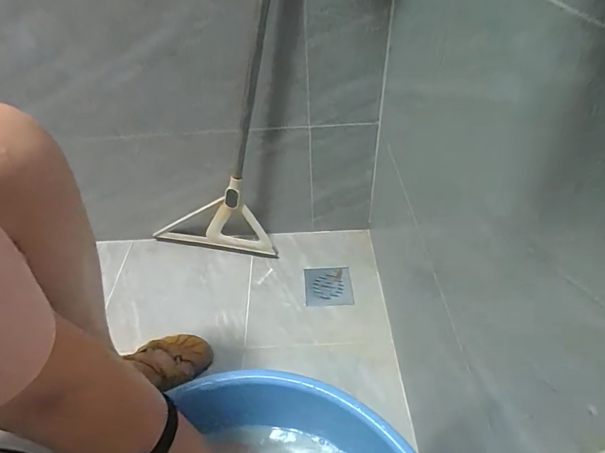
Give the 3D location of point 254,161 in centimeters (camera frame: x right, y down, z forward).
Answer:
(-10.4, -14.1, 81.6)

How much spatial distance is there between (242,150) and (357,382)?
488 millimetres

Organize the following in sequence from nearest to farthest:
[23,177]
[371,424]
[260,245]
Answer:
[23,177] → [371,424] → [260,245]

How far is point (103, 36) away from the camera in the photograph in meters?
0.63

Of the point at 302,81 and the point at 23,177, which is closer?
the point at 23,177

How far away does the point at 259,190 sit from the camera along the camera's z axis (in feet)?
2.85

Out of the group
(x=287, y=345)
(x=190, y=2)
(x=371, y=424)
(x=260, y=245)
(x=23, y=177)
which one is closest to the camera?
(x=23, y=177)

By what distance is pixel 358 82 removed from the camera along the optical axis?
0.67 m

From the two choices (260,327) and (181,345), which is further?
(260,327)

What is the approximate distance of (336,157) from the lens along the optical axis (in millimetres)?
802

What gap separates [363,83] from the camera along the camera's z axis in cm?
67.2

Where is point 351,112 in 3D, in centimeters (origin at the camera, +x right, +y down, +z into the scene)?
(9.4, -22.0, 72.0)

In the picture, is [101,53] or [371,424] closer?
[371,424]

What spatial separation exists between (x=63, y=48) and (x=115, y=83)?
0.09m

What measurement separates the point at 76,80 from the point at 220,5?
304 millimetres

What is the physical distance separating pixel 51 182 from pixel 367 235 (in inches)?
27.94

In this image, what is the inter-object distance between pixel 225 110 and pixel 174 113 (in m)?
0.10

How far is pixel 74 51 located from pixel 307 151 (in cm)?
45.3

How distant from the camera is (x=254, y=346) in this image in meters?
0.73

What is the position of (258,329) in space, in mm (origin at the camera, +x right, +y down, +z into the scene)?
(-88, 207, 751)

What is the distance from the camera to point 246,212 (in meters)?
0.83

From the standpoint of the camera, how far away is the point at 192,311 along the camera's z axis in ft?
2.61

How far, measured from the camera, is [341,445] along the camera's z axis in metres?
0.53
